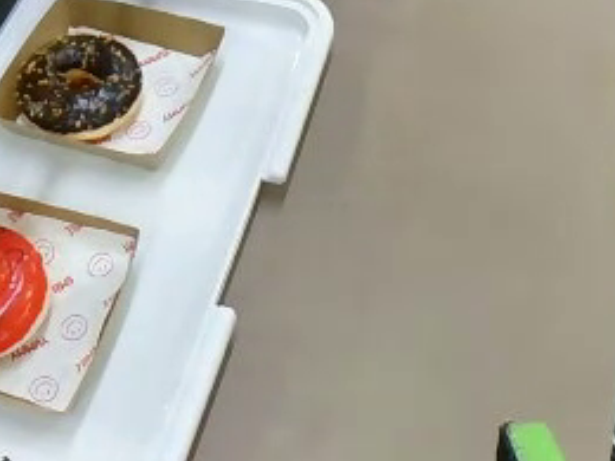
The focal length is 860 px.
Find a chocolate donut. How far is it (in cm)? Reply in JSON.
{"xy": [79, 83], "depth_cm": 61.5}
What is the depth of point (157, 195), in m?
0.583
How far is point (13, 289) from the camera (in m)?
0.520
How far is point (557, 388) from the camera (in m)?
0.497
